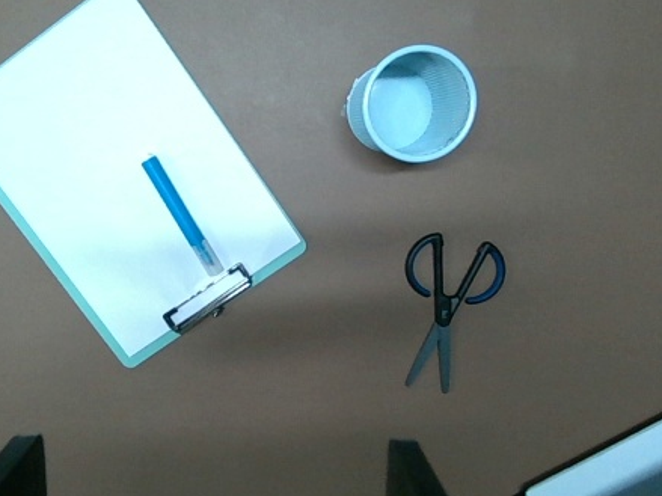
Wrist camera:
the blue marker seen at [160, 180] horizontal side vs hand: left
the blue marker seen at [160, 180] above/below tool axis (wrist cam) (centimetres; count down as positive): -7.3
